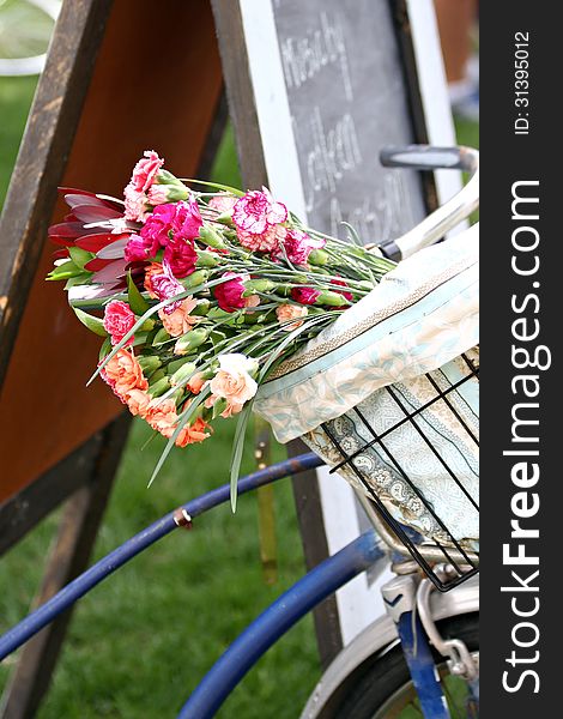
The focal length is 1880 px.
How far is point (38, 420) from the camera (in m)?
2.827
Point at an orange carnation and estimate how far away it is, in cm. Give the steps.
Location: (123, 373)
Edges: (114, 355), (133, 388)
Span in pixels = sqrt((133 - 114)^2 + (388 - 355)^2) = 38 px
Real span ≈ 4.0 cm
Distance = focal length * real span / span in pixels = 1880 * 4.0 / 38 = 197.9 cm
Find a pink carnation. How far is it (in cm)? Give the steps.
Location: (173, 222)
Edges: (140, 233), (200, 215)
Span in pixels = sqrt((200 - 140)^2 + (233 - 215)^2) = 63 px
Real span ≈ 6.5 cm
Distance = focal length * real span / span in pixels = 1880 * 6.5 / 63 = 194.0 cm
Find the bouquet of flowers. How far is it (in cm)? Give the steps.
Location: (199, 295)
Edges: (48, 276), (364, 295)
Span in pixels = sqrt((364 - 48)^2 + (295 - 276)^2) = 317 px
Real span ≈ 33.7 cm
Distance = focal length * real span / span in pixels = 1880 * 33.7 / 317 = 199.9 cm
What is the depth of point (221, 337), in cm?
201.0
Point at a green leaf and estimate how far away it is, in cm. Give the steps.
Location: (238, 451)
Edges: (232, 513), (252, 399)
Span in pixels = sqrt((252 - 232)^2 + (513 - 399)^2) = 116 px
Real span ≈ 12.4 cm
Distance = focal length * real span / span in pixels = 1880 * 12.4 / 116 = 201.0 cm
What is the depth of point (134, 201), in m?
1.980
